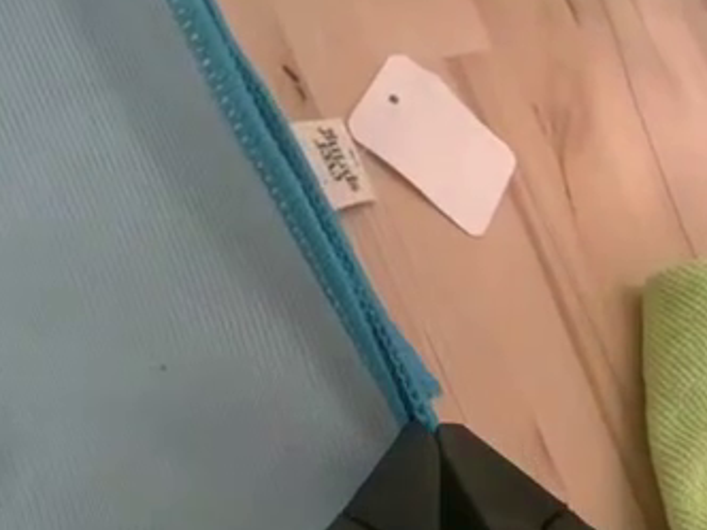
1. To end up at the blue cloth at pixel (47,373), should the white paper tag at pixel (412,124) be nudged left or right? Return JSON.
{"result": "left"}
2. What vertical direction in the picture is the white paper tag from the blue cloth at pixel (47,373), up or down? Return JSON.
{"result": "up"}
